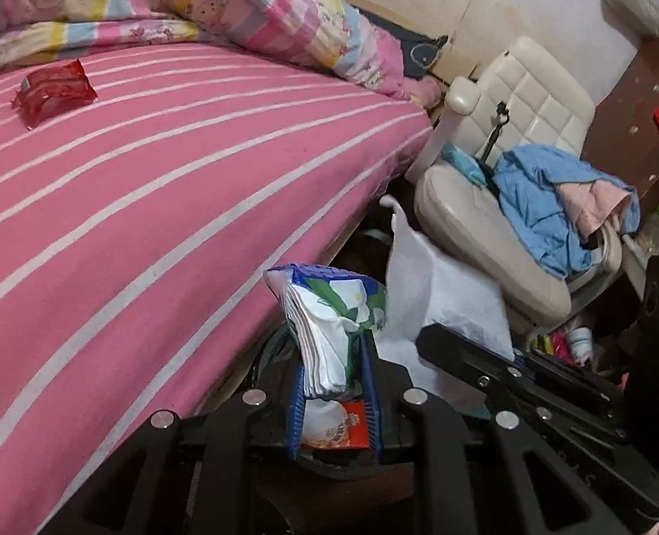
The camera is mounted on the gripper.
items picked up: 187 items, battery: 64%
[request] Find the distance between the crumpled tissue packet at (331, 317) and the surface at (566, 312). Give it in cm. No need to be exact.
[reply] about 74 cm
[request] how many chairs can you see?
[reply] just one
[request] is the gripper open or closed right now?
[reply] partly open, closed around something
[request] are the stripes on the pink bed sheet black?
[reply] no, they're white
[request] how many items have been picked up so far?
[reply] 187 items
